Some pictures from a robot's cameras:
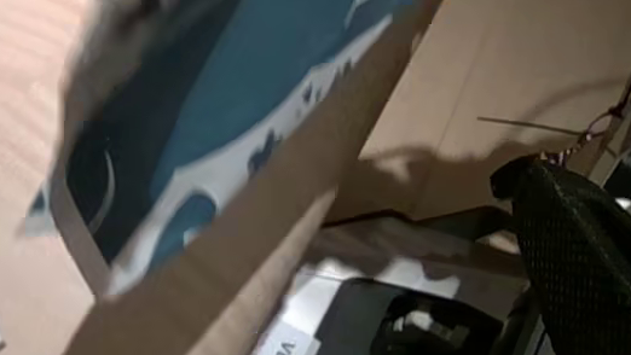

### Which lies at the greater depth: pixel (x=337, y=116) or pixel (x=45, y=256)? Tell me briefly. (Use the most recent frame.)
Seen from the camera, of pixel (x=337, y=116) and pixel (x=45, y=256) the further one is pixel (x=337, y=116).

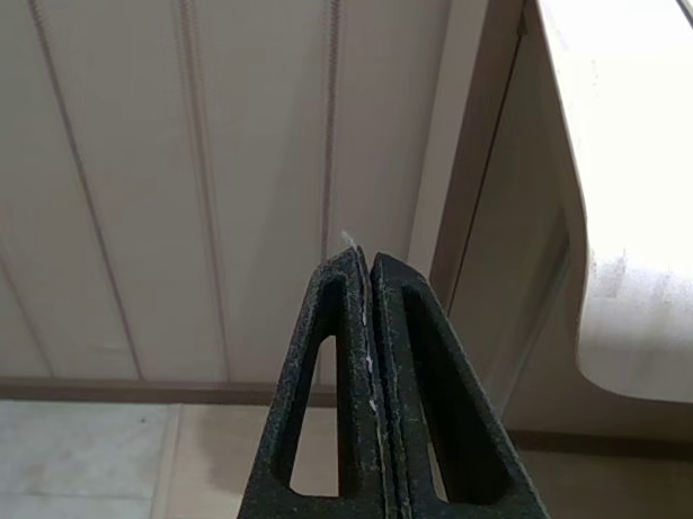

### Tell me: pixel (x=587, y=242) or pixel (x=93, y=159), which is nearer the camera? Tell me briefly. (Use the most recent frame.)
Of pixel (x=587, y=242) and pixel (x=93, y=159), the one in front from the camera's view is pixel (x=587, y=242).

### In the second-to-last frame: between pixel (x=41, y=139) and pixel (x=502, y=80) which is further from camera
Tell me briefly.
Between pixel (x=41, y=139) and pixel (x=502, y=80), the one lying at greater depth is pixel (x=502, y=80).

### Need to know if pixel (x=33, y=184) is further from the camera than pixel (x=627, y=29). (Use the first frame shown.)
No.

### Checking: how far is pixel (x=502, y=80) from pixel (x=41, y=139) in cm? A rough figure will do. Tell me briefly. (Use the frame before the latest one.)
The direct distance between pixel (x=502, y=80) and pixel (x=41, y=139) works out to 106 cm.

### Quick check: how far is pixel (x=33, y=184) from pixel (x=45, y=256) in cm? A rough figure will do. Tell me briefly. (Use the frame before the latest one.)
The estimated distance from pixel (x=45, y=256) to pixel (x=33, y=184) is 3 cm.

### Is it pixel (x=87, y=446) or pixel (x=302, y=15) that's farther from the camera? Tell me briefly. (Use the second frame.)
As for pixel (x=87, y=446) and pixel (x=302, y=15), the farther away is pixel (x=87, y=446).

